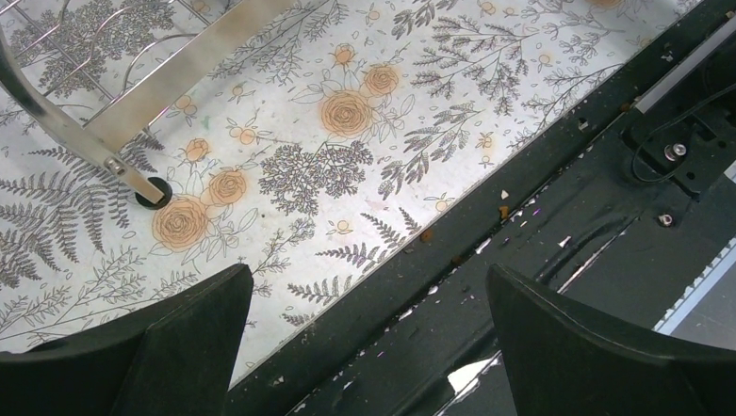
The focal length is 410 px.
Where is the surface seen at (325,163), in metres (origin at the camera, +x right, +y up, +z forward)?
(-0.031, 0.033, 0.305)

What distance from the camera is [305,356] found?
10.46 inches

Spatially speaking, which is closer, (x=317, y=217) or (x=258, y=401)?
(x=258, y=401)

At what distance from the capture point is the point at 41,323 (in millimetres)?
268

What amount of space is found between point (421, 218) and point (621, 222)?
14.6 centimetres

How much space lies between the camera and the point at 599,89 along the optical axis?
1.089 ft

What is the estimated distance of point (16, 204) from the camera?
29.4cm

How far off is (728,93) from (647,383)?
0.344 meters

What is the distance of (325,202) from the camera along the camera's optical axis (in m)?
0.296

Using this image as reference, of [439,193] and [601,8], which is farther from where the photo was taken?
[601,8]

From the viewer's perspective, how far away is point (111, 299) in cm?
27.4

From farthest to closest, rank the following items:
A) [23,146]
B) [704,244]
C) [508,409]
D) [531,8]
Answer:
[531,8]
[23,146]
[704,244]
[508,409]

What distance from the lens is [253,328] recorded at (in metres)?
0.268

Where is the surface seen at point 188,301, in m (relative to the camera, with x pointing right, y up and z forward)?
(-0.045, -0.024, 0.102)

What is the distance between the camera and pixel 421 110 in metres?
0.320

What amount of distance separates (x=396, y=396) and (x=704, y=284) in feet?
0.754

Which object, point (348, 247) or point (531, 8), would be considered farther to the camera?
point (531, 8)

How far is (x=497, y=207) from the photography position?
11.69 inches

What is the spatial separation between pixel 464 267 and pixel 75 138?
23.9cm

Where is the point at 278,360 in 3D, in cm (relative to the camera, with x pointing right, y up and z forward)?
(-5.9, -10.1, 26.5)

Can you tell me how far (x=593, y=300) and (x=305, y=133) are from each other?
0.239m

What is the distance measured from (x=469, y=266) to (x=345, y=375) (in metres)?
0.111

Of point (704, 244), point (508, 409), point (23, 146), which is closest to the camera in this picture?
point (508, 409)
